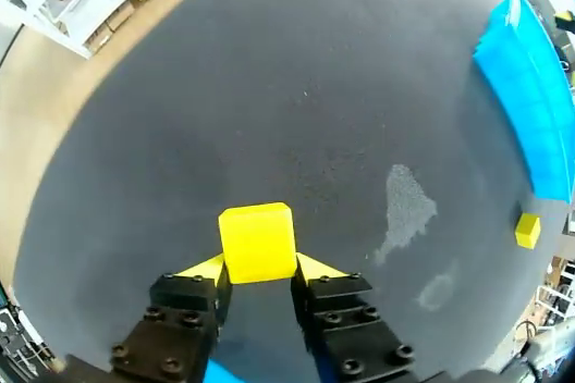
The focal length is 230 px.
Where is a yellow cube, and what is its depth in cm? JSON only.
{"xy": [256, 233], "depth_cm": 9.7}
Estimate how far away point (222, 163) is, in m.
0.154
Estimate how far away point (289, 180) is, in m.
0.152
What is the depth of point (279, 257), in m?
0.098
